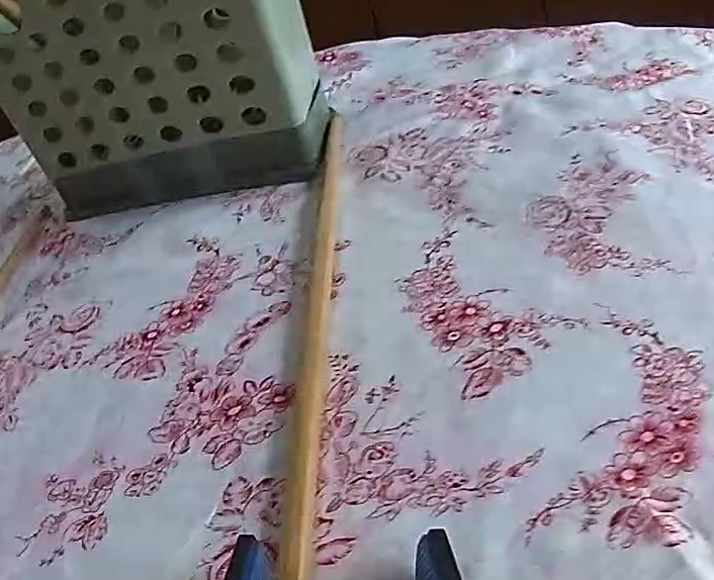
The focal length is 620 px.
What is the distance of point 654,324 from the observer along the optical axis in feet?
0.52

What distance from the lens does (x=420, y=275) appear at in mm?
192

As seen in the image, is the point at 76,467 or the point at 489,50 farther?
the point at 489,50

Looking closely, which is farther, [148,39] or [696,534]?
[148,39]

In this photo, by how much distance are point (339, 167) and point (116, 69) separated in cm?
9.6

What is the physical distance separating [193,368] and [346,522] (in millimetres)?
72

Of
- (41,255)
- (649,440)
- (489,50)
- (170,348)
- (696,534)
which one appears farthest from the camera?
(489,50)

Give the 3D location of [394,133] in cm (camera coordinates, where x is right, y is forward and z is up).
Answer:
(1.6, 26.0, 6.7)

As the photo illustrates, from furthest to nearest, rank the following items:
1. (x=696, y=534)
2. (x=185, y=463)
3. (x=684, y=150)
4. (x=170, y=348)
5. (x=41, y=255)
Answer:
(x=41, y=255) → (x=684, y=150) → (x=170, y=348) → (x=185, y=463) → (x=696, y=534)

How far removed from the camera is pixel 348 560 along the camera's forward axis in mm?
128

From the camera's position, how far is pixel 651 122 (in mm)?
238

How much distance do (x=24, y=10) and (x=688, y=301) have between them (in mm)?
247

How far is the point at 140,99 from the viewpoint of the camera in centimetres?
22.9

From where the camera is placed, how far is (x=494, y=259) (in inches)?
7.51

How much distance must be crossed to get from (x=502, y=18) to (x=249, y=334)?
1312mm

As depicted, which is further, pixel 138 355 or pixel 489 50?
pixel 489 50

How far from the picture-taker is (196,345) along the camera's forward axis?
0.19 meters

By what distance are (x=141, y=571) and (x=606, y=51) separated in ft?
1.03

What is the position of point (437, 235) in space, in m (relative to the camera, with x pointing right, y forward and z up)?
(0.026, 0.205, 0.018)

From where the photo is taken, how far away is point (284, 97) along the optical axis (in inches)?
8.95

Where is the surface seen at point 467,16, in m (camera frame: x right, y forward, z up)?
(0.244, 1.290, 0.618)

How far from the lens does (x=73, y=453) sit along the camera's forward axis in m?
0.17

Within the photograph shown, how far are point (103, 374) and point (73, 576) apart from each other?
2.77 inches
